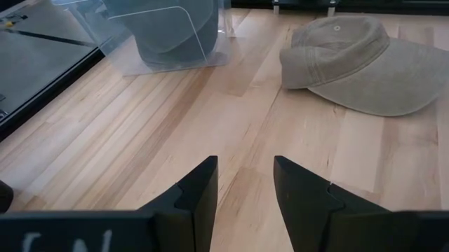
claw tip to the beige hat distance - 0.269 m
